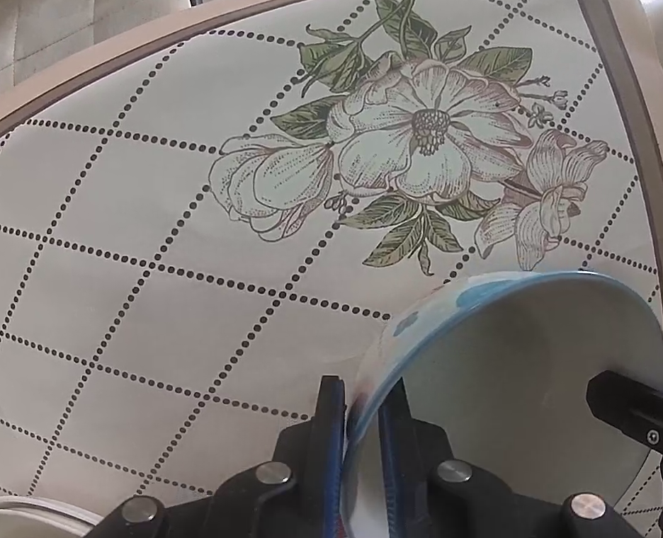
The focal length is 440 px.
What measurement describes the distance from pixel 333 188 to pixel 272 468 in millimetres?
136

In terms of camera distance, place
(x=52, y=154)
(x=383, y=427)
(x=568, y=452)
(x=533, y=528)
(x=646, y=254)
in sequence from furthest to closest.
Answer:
(x=646, y=254), (x=52, y=154), (x=568, y=452), (x=383, y=427), (x=533, y=528)

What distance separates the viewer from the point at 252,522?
63mm

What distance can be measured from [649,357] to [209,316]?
18.0cm

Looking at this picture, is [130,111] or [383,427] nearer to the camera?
[383,427]

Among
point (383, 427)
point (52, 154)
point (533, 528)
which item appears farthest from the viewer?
point (52, 154)

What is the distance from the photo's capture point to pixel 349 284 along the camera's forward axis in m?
0.196

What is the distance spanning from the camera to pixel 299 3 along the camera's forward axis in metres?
0.181

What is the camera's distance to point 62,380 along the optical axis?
0.632 feet

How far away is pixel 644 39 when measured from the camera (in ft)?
0.620

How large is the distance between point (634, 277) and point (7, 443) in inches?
15.20

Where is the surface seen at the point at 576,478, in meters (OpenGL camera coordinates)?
(0.089, -0.077, -0.128)

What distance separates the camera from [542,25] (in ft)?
0.612

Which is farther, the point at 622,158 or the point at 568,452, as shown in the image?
the point at 622,158

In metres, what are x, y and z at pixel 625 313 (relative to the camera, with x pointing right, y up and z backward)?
(0.091, -0.014, -0.112)

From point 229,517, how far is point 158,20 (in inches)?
9.38

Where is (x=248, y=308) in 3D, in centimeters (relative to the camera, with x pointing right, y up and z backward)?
(-3.8, -1.8, -19.5)

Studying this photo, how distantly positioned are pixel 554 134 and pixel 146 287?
0.215m

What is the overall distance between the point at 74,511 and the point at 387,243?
0.688ft

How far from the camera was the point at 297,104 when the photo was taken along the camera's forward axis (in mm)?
186

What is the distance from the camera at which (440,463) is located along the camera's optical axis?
0.256 ft

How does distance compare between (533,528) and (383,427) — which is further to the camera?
(383,427)

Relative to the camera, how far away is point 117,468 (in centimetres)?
20.0
